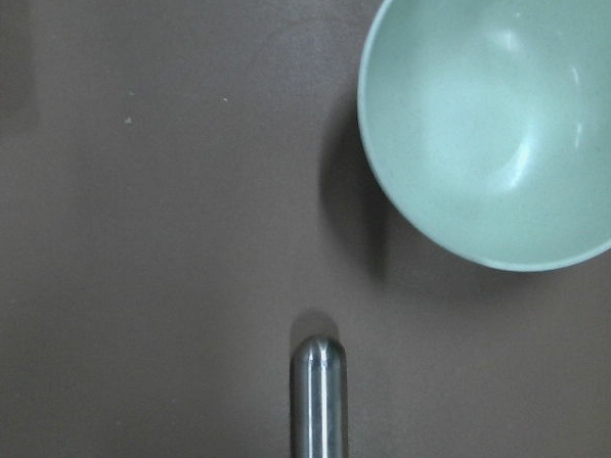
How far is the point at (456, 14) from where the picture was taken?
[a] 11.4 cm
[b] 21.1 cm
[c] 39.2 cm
[b]
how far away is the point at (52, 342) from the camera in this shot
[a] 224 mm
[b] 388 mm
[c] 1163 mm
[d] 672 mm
[a]
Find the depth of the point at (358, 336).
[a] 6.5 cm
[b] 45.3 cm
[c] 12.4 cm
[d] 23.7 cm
[d]
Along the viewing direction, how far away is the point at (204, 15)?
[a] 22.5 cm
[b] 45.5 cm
[a]
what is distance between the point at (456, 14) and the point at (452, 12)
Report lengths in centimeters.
0.3 cm
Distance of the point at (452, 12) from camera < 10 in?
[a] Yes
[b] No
[a]
